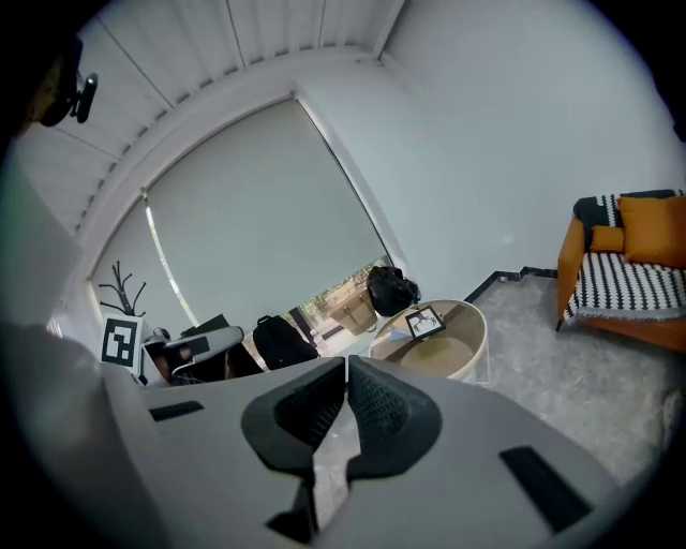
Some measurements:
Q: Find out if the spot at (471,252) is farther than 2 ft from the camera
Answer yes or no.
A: yes
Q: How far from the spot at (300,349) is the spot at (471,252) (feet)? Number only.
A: 5.7
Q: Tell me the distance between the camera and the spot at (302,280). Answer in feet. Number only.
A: 4.2
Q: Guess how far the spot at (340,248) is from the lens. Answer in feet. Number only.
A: 4.4
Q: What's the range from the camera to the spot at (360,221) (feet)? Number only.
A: 4.4
